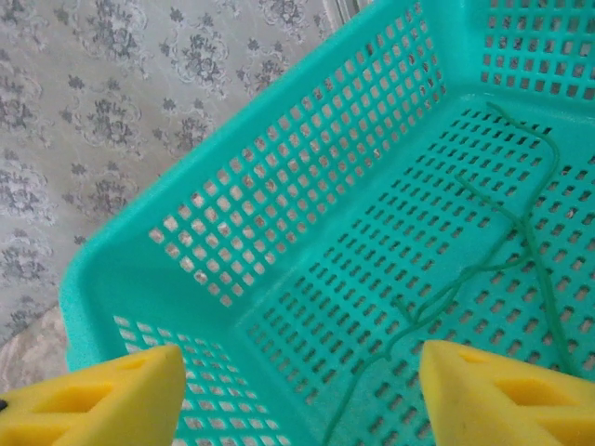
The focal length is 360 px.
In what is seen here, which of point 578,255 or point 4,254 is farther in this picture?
point 4,254

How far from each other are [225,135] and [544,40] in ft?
0.758

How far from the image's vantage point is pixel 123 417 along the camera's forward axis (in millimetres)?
65

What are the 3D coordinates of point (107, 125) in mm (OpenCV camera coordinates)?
(-196, -100, 368)

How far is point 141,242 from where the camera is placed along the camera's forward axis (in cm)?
21.3

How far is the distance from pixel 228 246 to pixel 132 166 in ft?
0.721

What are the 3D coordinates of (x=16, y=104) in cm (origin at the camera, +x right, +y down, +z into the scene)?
(-25.3, -10.7, 32.2)

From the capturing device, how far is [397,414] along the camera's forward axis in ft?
0.606

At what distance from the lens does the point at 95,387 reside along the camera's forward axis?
2.84 inches

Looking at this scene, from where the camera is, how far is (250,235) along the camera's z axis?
268 millimetres

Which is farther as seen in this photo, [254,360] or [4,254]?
[4,254]

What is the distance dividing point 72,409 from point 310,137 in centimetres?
21.2

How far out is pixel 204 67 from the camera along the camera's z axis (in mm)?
390

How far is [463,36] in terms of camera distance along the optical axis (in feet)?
0.911

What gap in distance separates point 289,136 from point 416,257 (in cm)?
11.8

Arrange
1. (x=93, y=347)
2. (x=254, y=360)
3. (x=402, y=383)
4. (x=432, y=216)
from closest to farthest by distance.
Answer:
(x=93, y=347) < (x=402, y=383) < (x=254, y=360) < (x=432, y=216)

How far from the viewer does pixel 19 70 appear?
0.313 meters
